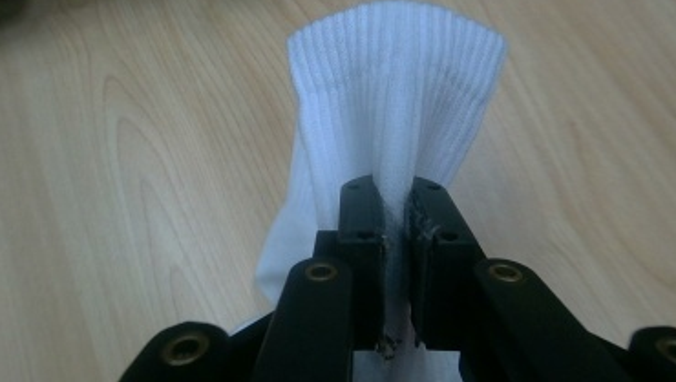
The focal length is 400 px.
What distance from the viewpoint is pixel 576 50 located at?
0.23 metres

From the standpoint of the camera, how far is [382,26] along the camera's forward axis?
10.2 cm

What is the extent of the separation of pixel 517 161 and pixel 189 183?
0.18 meters

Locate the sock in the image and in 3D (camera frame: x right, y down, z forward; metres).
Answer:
(393,112), at (0.015, -0.020, 0.103)

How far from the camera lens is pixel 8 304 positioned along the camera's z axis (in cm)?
19.5

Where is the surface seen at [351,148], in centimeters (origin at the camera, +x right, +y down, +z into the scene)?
(0.4, -1.2, 11.0)

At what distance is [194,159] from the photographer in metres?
0.21

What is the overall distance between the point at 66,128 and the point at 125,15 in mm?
76

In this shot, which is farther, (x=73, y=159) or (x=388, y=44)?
(x=73, y=159)

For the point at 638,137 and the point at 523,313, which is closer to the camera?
the point at 523,313

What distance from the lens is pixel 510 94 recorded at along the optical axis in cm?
22.3

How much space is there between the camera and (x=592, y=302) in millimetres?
193

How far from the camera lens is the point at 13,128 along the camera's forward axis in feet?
0.72

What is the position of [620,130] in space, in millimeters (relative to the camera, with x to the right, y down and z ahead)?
(158, -34, 216)

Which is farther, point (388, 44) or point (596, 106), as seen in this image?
point (596, 106)

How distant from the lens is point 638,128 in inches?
8.52

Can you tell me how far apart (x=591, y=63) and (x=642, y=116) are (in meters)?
0.04

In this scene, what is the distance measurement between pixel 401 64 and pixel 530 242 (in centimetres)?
14.1
